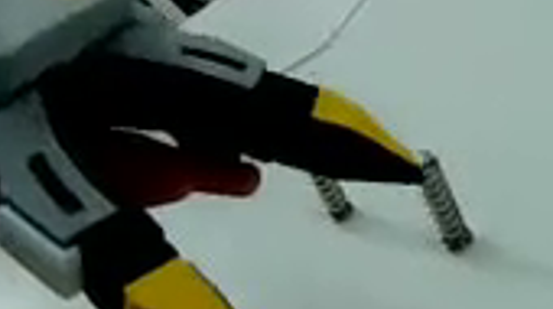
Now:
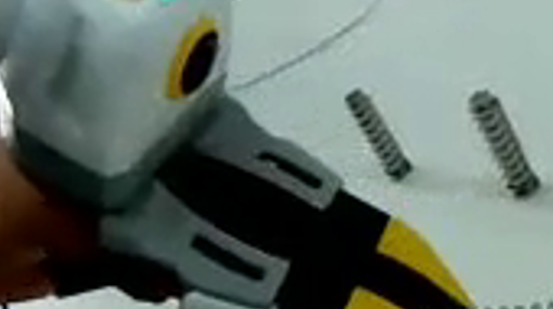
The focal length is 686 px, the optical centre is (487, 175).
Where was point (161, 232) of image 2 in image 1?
moved
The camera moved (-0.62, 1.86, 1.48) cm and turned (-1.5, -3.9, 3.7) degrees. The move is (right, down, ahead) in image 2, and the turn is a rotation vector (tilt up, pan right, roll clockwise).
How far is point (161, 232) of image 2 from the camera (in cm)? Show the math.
In image 1: it moved, so can't triangulate
Depth ~ 20.3 cm
